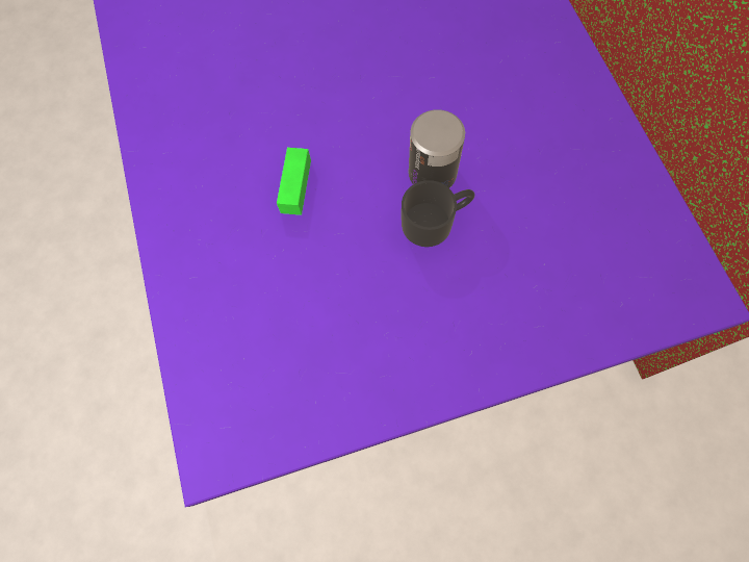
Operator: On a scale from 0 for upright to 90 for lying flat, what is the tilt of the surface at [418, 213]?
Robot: 90°
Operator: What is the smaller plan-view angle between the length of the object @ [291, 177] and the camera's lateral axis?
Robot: 84°
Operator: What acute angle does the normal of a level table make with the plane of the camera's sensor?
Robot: 70°
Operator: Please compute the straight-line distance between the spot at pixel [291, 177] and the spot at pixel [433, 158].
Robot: 21.4 centimeters
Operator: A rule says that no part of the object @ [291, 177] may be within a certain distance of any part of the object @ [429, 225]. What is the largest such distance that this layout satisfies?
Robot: 14.9 centimeters
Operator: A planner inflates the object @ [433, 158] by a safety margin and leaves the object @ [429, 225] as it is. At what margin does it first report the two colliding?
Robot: 1.1 centimeters
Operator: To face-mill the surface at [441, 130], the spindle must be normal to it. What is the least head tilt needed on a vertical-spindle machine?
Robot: 0°
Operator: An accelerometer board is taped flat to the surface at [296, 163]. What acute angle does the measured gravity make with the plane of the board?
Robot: 90°
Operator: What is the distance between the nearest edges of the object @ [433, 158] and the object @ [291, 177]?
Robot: 15.2 centimeters
